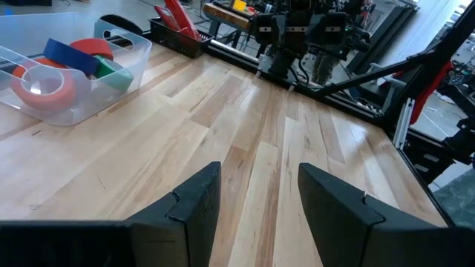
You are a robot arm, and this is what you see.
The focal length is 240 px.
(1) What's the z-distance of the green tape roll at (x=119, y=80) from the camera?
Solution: roughly 0.354 metres
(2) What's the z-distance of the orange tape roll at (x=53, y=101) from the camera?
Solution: roughly 0.278 metres
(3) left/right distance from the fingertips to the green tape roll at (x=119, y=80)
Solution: 0.188 metres to the left
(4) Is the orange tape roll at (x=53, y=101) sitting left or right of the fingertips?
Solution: left
